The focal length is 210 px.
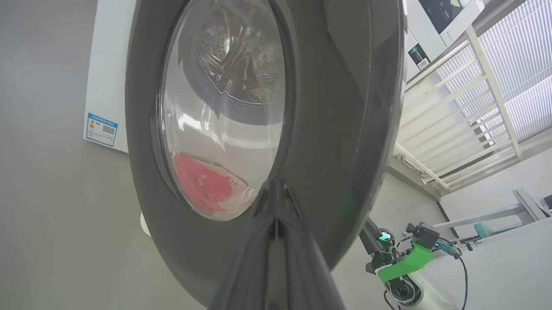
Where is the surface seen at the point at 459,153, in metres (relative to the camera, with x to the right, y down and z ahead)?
(1.924, -0.122, 2.128)

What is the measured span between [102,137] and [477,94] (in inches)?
94.44

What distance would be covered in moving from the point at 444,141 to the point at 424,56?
2003 mm

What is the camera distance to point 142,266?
0.529 metres

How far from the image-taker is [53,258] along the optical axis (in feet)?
1.388

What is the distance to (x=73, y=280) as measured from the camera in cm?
42.8

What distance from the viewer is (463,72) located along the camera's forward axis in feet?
4.820

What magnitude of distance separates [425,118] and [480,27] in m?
0.753

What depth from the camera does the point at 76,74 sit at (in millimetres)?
631

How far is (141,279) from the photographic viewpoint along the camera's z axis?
0.512 metres

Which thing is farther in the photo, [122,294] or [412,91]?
[412,91]

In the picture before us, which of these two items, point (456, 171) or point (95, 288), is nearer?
point (95, 288)

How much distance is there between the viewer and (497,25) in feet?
3.883

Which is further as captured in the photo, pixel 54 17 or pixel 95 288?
pixel 54 17

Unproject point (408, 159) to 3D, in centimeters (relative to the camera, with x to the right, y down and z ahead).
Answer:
(135.3, -5.7, 211.2)

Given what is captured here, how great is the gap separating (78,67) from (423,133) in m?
2.392

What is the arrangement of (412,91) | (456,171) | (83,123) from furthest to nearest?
(456,171)
(412,91)
(83,123)

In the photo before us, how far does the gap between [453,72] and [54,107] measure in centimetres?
221.3

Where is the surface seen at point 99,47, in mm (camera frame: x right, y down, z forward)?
(-349, -233, 394)

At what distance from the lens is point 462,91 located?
159.2cm

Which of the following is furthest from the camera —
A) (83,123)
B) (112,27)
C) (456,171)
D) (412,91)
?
(456,171)

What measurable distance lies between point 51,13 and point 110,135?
551mm

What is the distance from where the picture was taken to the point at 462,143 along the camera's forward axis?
2.029 m
